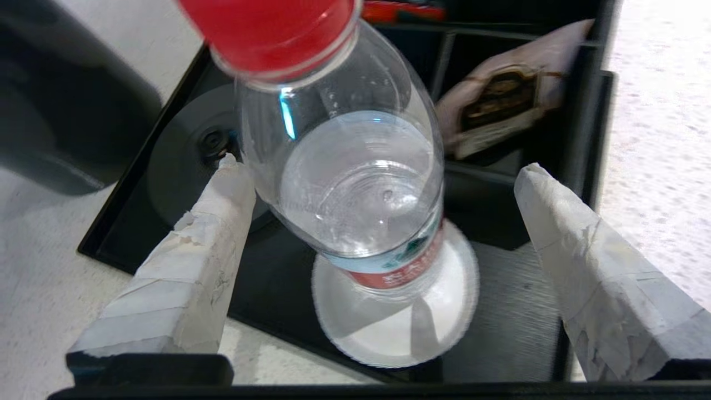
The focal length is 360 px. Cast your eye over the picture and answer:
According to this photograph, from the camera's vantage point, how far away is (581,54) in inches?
7.35

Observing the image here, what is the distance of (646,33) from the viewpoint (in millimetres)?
282

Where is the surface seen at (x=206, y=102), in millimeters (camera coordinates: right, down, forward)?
(-140, -90, 324)

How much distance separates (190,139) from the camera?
308mm

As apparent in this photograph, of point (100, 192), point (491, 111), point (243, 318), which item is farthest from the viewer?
point (100, 192)

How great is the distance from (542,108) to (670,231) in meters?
0.116

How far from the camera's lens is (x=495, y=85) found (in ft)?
0.636

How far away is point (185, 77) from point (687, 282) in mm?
424

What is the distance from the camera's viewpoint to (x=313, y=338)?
238 millimetres

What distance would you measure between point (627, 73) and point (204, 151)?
1.112 ft

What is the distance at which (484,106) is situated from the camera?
202 mm

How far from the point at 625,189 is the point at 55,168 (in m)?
0.434

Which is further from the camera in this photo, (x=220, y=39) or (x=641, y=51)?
(x=641, y=51)

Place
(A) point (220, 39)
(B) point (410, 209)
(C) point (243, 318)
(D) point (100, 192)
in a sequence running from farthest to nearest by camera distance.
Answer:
(D) point (100, 192) > (C) point (243, 318) > (B) point (410, 209) > (A) point (220, 39)

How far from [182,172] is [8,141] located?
117 millimetres

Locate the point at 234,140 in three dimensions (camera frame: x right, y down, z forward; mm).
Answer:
(-105, -51, 298)

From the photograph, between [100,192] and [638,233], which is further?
[100,192]

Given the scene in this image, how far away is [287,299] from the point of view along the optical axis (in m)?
0.252

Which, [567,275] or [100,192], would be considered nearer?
[567,275]

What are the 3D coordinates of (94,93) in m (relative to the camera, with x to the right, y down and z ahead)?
(-0.221, -0.090, 0.293)

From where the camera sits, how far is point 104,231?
30.5cm

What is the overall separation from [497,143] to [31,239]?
0.403 meters

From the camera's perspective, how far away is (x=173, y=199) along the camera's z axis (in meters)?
0.289
